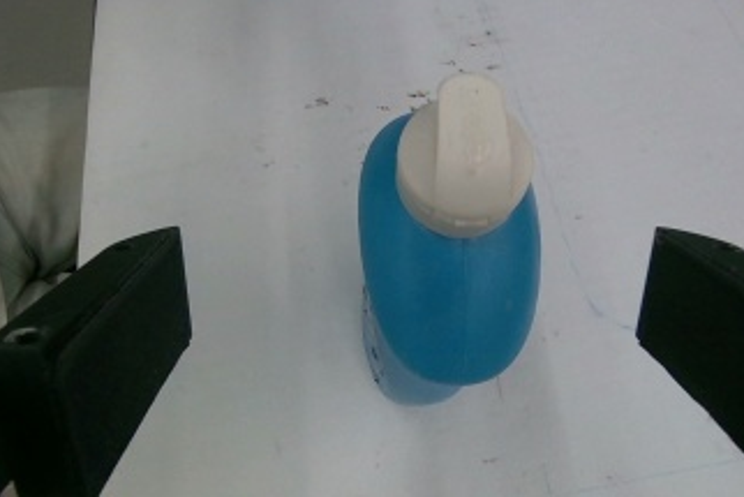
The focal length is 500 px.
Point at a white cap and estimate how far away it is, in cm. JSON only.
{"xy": [463, 144], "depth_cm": 11.1}
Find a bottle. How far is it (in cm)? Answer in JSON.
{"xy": [447, 209], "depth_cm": 11.6}
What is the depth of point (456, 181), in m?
0.113
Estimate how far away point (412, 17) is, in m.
0.377
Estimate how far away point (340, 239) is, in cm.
31.0
